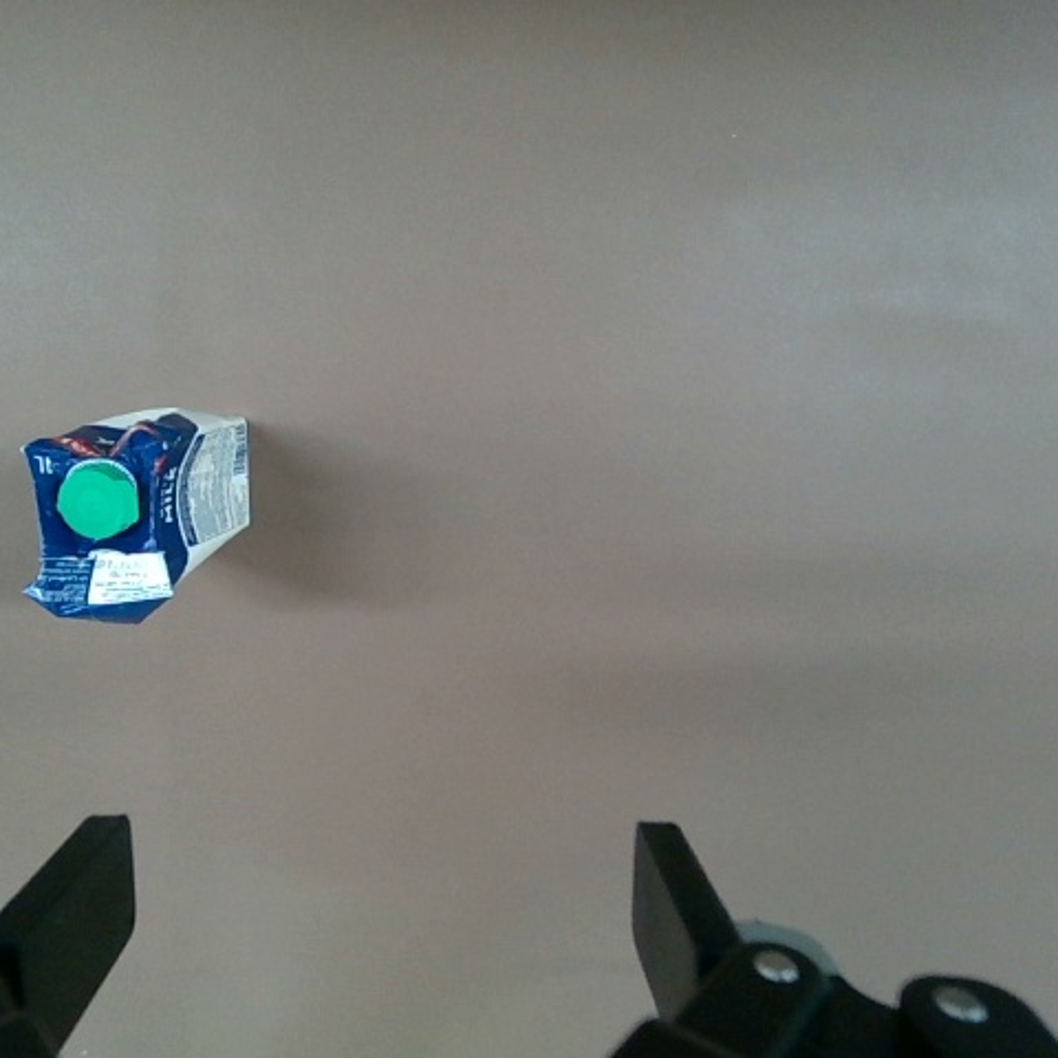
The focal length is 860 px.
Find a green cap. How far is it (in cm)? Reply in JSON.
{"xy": [98, 501], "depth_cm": 35.2}
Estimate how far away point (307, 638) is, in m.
0.577
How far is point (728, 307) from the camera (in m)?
0.548
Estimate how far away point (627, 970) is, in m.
0.637
